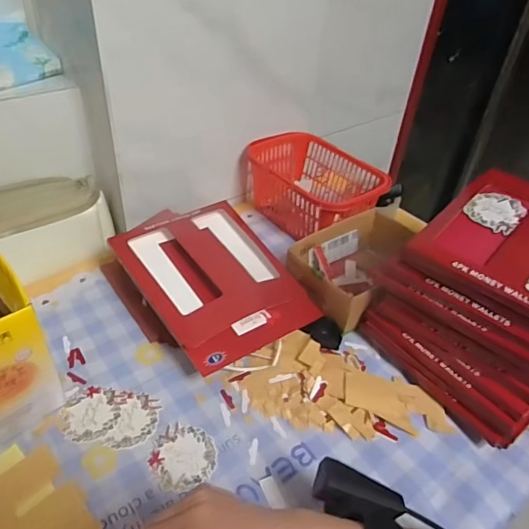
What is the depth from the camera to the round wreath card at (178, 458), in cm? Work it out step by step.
Opposite edges: (177, 423), (177, 494)
True size across the view ≈ 7.3 cm
Size in pixels = 494 - 423 = 71 px
Focal length ≈ 460 px
Depth = focal length · true size / size in pixels = 460 · 7.3 / 71 = 47.3 cm
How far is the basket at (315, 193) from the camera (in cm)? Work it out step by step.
Opposite edges: (240, 186), (391, 186)
True size across the view ≈ 25.5 cm
Size in pixels = 391 - 240 = 151 px
Depth = focal length · true size / size in pixels = 460 · 25.5 / 151 = 77.7 cm
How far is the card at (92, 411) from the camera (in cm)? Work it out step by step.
Opposite edges: (59, 416), (122, 416)
True size across the view ≈ 6.9 cm
Size in pixels = 122 - 59 = 63 px
Depth = focal length · true size / size in pixels = 460 · 6.9 / 63 = 50.4 cm
